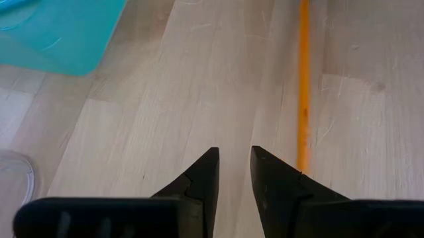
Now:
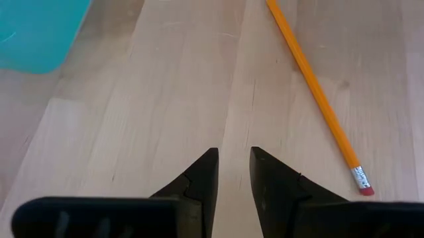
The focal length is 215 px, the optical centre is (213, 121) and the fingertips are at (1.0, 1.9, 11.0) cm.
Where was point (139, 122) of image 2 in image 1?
[169, 122]
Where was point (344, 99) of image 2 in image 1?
[379, 101]
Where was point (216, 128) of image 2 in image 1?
[245, 129]
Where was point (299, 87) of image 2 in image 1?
[330, 89]
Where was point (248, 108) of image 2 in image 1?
[276, 109]
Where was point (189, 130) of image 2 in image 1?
[218, 131]
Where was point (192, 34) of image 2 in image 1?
[220, 36]
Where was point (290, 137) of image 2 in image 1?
[320, 140]
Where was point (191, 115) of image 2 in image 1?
[219, 116]
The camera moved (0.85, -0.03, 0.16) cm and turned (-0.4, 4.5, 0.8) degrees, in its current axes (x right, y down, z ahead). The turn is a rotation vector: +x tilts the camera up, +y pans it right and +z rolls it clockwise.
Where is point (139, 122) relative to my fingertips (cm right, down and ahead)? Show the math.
Same point in image 1: (169, 122)
Lens distortion: small
Corrected for the turn = (169, 122) rotated by (0.4, -4.5, -0.8) degrees = (151, 121)
Disparity in x = 151 - 139 = 12 px
Pixels from centre = 151 - 213 = -62 px
Depth = (focal length * move right - pixels from centre * move ahead) / disparity = (215 * 0.85 - (-62) * 0.16) / 12 = (182.75 - (-9.92)) / 12 = 192.67 / 12 = 16.1 cm
Right of the camera = (x - centre x) * depth / focal length = (139 - 213) * 16.1 / 215 = -5.5 cm
Down from the camera = (y - centre y) * depth / focal length = (122 - 121) * 16.1 / 215 = 0.1 cm
Offset = (right, down, depth) - fingertips = (-5.5, 0.1, 16.1) - (1.0, 1.9, 11.0) = (-6.5, -1.8, 5.1) cm
Between the fingers? no
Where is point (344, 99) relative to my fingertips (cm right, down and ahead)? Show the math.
Same point in image 1: (379, 101)
Lens distortion: small
Corrected for the turn = (379, 101) rotated by (0.4, -4.5, -0.8) degrees = (353, 99)
Disparity in x = 353 - 344 = 9 px, too small to triangulate
Estimated depth ~ 16.8 cm
Right of the camera = (x - centre x) * depth / focal length = (344 - 213) * 16.8 / 215 = 10.2 cm
Down from the camera = (y - centre y) * depth / focal length = (99 - 121) * 16.8 / 215 = -1.7 cm
Offset = (right, down, depth) - fingertips = (10.2, -1.7, 16.8) - (1.0, 1.9, 11.0) = (9.2, -3.6, 5.8) cm
Between the fingers? no
